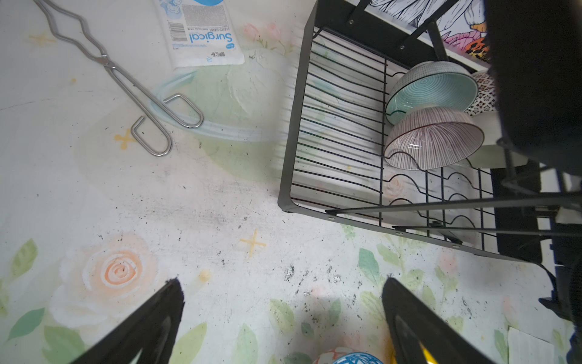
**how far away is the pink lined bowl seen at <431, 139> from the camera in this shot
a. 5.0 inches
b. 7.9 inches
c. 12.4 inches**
c

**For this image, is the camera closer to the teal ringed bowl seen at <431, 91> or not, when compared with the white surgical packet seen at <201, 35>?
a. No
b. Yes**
a

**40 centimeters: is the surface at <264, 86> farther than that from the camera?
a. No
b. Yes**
a

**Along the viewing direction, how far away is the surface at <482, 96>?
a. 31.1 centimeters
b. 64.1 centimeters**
a

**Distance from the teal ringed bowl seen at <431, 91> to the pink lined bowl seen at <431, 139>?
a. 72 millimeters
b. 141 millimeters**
a

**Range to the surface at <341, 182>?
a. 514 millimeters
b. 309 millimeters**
b

